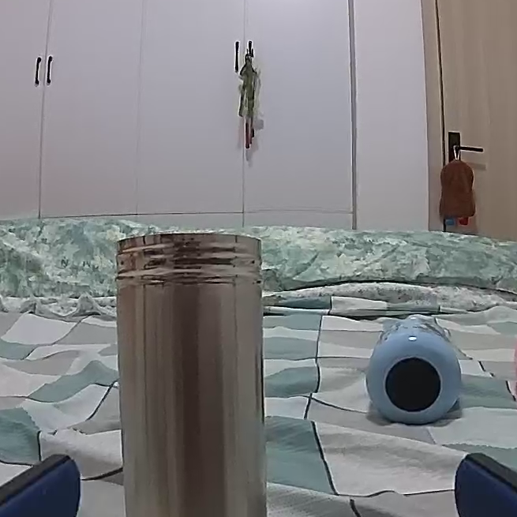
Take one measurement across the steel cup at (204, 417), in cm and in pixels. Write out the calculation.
Actual size ≈ 5.7 cm
Edges: (120, 420), (263, 415)
Size in the image = √((263 − 120)² + (420 − 415)²) = 143 px
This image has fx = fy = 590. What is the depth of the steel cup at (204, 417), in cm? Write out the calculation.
Depth = focal length × actual size / size in the image = 590 × 5.7 / 143 = 23.5 cm
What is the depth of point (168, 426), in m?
0.22
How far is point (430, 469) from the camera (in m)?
0.35
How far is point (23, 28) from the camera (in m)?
2.20
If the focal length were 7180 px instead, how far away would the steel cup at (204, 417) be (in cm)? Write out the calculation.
Depth = focal length × actual size / size in the image = 7180 × 5.7 / 143 = 286.2 cm
